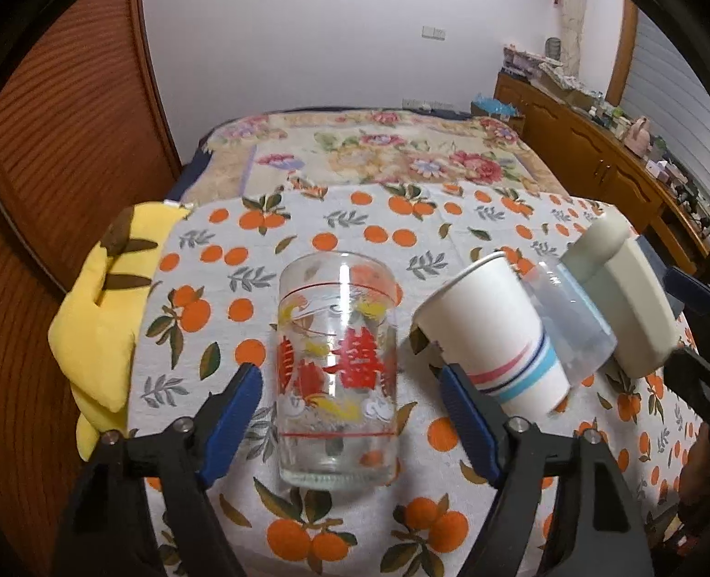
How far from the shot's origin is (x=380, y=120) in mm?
1019

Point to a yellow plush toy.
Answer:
[103,309]

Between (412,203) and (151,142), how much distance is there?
948mm

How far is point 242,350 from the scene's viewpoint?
0.547 ft

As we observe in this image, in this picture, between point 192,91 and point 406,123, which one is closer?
point 406,123

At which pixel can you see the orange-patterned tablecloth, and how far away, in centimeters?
(355, 529), 10.9 centimeters

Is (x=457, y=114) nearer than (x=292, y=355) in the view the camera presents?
No

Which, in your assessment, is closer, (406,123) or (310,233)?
(310,233)

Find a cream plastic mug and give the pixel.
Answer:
[630, 300]

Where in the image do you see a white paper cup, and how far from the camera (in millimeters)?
(497, 337), 121 millimeters

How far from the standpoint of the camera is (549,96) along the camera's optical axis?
3.672ft

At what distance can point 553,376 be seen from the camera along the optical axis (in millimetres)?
111

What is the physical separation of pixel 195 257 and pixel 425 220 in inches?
8.05

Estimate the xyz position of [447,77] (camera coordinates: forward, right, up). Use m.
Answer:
(1.545, 0.675, 1.537)

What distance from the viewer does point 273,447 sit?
0.440ft

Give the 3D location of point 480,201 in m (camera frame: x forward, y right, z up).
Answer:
(0.273, 0.136, 0.094)

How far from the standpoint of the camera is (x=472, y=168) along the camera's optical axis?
0.838m

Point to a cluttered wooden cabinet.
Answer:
(598,149)

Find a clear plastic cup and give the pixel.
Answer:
[570, 323]

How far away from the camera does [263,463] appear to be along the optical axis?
128mm

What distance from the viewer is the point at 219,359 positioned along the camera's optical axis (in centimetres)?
16.2

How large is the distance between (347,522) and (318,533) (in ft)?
0.058

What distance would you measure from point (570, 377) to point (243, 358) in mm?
214
